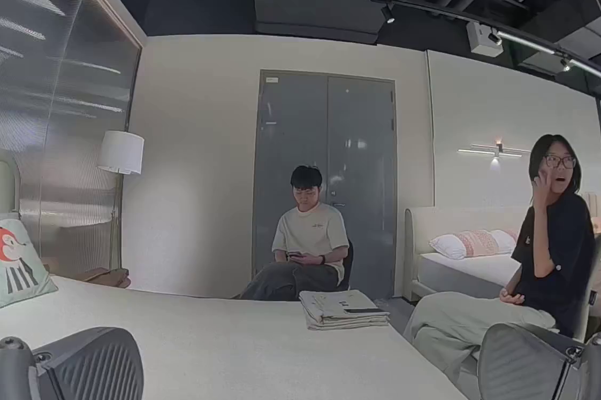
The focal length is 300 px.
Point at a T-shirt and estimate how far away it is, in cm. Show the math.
Pixel: (317, 231)
Opposite edges: (276, 229), (344, 229)
Size in pixels = 344 − 276 = 68 px
True size ≈ 44.9 cm
Distance = focal length × true size / size in pixels = 300 × 44.9 / 68 = 198.1 cm
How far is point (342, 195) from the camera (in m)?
2.986
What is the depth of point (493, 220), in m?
2.873
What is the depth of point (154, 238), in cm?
267.9
